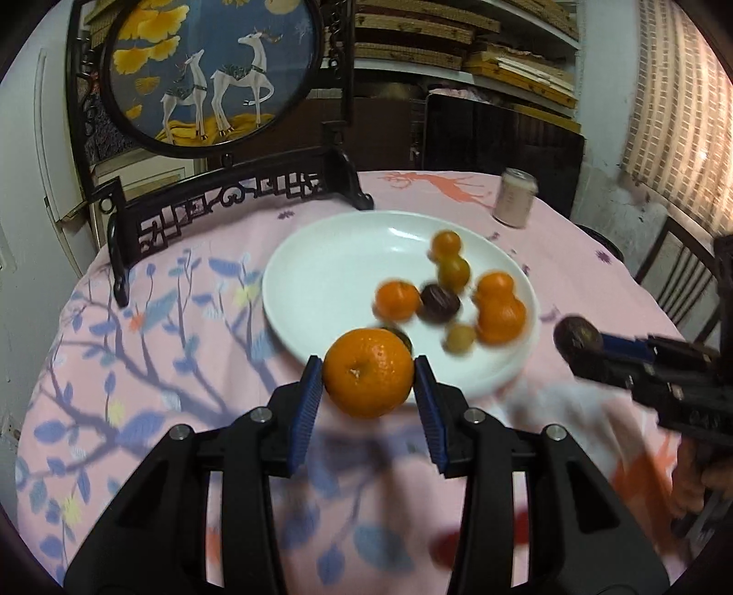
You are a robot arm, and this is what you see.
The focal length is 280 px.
[request] For a loop over y counting down from height-1 in top-left-origin pixel coordinates, which is reached first, the orange near (367, 366) or the drink can near (517, 191)?
[reply] the orange
[request] For a grab at the centre of this view, which way would the grab be too far relative to the drink can near (517, 191), right or left?
[reply] left
[request] On a mirror-reversed display of this view, which side of the drink can near (517, 191) would the orange near (367, 366) show up on, right or left?
[reply] right
[request] In a camera frame with z pointing forward, is the z-offset from the drink can near (517, 191) to the orange near (367, 366) negative or positive?
[reply] negative
[request] If the orange near (367, 366) and the drink can near (517, 191) swapped places, would the orange near (367, 366) end up farther from the camera than it is now?
[reply] yes
[request] Discarding the one that sits lower in the picture, which of the drink can near (517, 191) or the orange near (367, 366) is kept?
[reply] the drink can
